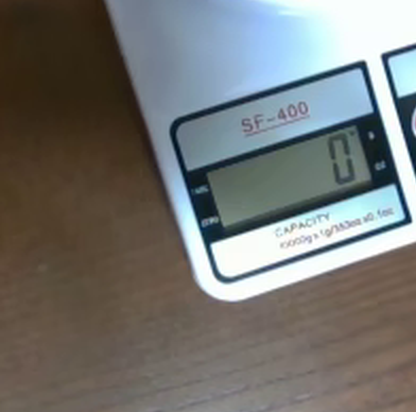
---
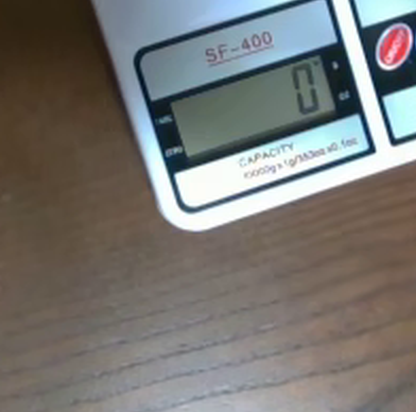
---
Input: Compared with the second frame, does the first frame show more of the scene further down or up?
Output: Up.
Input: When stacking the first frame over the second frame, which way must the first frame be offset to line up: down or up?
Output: Up.
